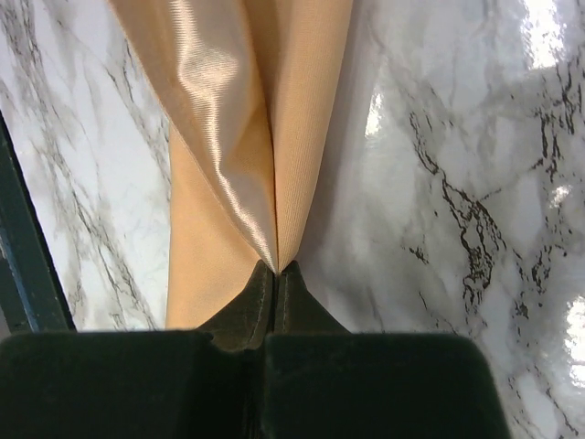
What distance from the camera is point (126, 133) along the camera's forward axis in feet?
0.64

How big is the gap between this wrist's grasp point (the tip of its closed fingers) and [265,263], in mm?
19

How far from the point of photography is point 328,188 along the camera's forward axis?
0.458ft

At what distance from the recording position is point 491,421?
29 millimetres

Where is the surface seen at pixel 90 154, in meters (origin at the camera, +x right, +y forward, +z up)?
(-0.126, 0.220, 0.041)

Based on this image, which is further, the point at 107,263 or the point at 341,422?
the point at 107,263

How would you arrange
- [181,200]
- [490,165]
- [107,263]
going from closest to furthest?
[490,165] < [181,200] < [107,263]

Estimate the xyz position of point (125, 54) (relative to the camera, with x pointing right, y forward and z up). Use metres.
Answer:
(-0.086, 0.181, 0.085)

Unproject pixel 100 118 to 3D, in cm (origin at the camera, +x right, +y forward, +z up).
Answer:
(-11.3, 20.5, 5.9)

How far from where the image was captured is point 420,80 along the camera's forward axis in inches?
4.45

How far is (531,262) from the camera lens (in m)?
0.11

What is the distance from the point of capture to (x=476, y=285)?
12.0 cm

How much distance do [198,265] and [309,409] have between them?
13.3 cm

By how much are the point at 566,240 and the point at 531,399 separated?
2.22 inches

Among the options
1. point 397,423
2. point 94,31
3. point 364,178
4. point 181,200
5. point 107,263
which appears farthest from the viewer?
point 107,263

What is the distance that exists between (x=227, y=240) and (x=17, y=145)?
0.748 ft

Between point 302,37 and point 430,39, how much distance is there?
1.54 inches

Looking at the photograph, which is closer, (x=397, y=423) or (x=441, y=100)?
(x=397, y=423)

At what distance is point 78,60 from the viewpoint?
0.665 feet

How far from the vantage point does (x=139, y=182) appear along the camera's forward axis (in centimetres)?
20.1

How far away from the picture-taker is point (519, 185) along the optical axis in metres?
0.11

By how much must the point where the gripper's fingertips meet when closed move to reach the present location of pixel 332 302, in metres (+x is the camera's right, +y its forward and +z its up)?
(0.022, 0.003, -0.015)

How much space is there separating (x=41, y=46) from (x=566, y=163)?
10.88 inches

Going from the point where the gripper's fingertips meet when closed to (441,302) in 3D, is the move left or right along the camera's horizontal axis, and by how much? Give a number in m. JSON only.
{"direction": "right", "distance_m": 0.058}

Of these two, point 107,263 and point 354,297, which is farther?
point 107,263

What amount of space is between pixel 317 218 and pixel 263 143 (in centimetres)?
3.9

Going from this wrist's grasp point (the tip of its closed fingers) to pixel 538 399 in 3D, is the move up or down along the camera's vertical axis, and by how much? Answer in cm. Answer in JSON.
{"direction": "down", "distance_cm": 4.0}
